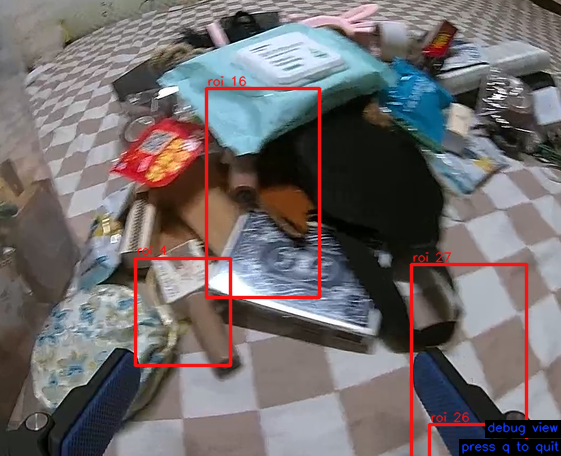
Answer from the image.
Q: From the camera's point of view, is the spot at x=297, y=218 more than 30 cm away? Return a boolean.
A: false
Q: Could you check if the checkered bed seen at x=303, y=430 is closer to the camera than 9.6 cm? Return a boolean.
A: false
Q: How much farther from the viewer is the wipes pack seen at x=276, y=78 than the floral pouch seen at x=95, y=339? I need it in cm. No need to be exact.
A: 4
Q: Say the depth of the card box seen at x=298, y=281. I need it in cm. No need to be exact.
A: 17
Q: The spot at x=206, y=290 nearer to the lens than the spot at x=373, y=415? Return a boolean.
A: false
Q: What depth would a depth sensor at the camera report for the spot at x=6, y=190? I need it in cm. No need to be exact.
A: 14
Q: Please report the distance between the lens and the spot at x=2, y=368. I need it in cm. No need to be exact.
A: 13
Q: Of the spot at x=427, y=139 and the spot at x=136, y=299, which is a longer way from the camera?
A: spot at x=427, y=139
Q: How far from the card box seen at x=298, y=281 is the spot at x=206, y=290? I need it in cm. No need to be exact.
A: 5
